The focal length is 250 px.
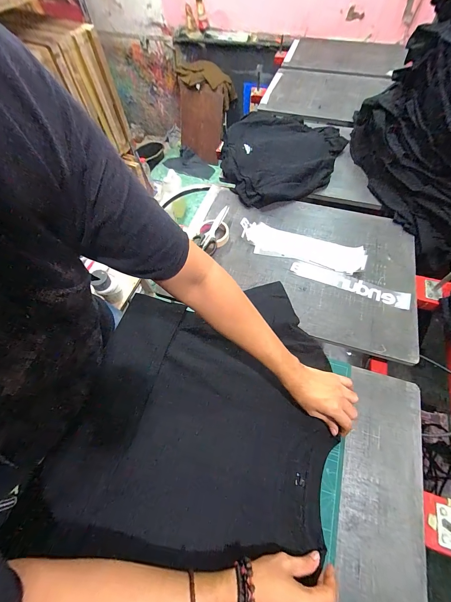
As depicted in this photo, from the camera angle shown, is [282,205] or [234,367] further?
[282,205]

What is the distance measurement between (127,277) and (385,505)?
52.92 inches

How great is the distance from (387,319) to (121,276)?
49.01 inches

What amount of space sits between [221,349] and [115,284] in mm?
1002

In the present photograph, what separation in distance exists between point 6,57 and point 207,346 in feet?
1.639

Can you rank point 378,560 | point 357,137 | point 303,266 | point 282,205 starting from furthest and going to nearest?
point 357,137
point 282,205
point 303,266
point 378,560

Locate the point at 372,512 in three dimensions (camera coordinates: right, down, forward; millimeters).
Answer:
(250, 358, 426)

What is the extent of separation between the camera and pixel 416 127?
0.699 metres

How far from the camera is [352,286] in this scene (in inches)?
25.37

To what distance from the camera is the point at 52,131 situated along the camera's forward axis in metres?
0.189

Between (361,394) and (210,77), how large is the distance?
2.695 m

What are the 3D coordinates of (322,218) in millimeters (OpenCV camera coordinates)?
(303, -260, 780)

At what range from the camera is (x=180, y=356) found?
57.1cm

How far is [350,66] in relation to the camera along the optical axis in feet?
4.239

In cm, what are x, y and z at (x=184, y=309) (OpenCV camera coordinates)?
(-10.1, 1.9, 63.0)

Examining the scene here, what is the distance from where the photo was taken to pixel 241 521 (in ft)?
1.464

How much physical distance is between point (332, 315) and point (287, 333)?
0.443 ft

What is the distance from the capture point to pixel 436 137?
2.131ft

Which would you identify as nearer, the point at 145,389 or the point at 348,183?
the point at 145,389

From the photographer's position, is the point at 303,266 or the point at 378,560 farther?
the point at 303,266

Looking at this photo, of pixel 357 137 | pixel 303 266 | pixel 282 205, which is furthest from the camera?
pixel 357 137

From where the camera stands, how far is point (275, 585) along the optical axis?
339mm

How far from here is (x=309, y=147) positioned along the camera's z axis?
94.3cm
